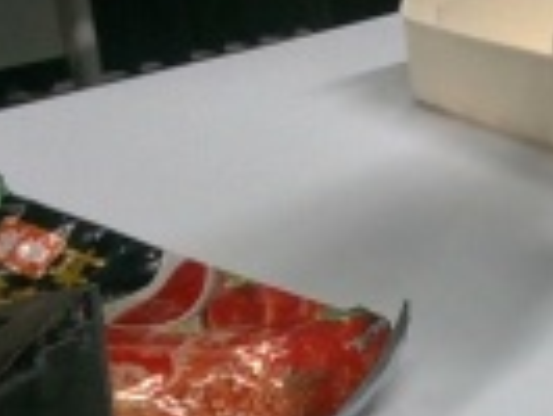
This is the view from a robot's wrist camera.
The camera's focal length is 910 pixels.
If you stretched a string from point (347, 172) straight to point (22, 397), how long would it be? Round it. 15 in
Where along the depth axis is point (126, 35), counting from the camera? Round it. 100 in
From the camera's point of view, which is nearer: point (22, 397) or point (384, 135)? point (22, 397)
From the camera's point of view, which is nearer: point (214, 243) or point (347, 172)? point (214, 243)
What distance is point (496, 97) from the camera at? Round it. 18 in
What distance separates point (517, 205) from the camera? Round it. 16 in
